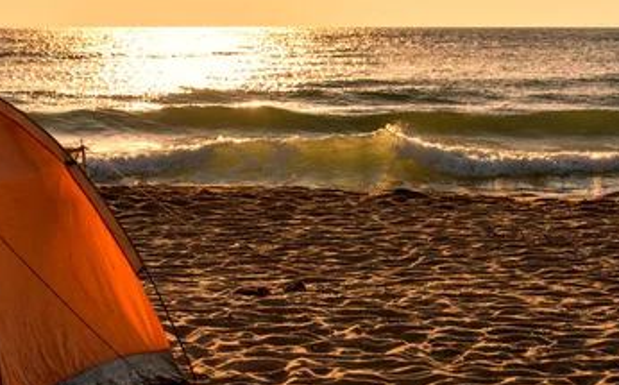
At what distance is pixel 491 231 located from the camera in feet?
38.7

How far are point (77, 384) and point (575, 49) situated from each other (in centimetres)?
6964

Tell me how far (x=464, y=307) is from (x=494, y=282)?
3.17 ft

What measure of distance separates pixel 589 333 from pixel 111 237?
334 centimetres

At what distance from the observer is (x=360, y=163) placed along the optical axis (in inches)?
780

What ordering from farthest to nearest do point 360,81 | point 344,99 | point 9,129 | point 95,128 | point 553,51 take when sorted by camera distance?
point 553,51 → point 360,81 → point 344,99 → point 95,128 → point 9,129

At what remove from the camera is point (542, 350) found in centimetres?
737

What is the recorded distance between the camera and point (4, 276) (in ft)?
19.2

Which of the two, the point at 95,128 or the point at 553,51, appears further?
the point at 553,51

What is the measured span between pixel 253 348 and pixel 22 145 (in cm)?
213

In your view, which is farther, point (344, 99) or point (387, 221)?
point (344, 99)

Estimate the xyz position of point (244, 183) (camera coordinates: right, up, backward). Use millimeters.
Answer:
(-1033, 142, -18089)

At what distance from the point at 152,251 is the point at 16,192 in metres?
4.62

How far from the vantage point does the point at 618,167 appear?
19.2m

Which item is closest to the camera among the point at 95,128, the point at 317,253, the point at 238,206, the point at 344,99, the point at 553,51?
the point at 317,253

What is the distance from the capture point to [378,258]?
408 inches

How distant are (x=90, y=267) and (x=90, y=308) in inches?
9.6

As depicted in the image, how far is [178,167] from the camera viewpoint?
19322mm

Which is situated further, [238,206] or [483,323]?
[238,206]

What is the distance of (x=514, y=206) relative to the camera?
13567mm

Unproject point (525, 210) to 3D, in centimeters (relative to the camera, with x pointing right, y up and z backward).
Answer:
(254, -21, -1327)

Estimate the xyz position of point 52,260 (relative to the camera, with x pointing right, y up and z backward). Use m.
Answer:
(-1.38, -0.37, -6.19)

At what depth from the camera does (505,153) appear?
66.2 ft
